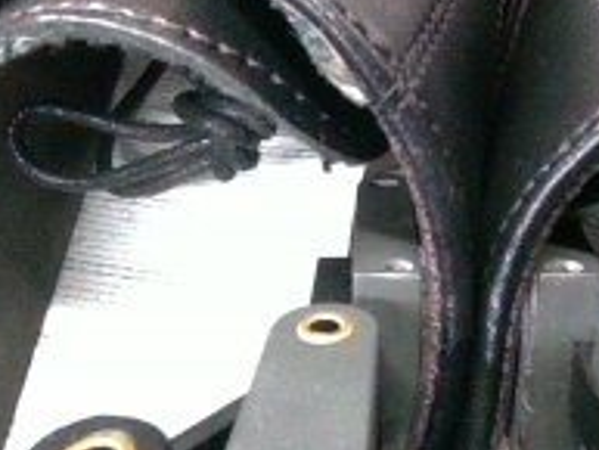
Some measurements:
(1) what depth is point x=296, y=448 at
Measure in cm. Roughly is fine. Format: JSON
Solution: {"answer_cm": 6}
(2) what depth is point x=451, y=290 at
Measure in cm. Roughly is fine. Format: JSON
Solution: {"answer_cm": 8}
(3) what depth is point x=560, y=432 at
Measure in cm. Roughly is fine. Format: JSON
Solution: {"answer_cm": 8}
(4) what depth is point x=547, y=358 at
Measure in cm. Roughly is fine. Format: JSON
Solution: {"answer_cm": 8}
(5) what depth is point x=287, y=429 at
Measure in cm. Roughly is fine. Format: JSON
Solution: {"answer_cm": 6}
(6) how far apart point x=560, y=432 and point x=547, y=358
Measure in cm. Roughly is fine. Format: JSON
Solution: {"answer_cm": 1}
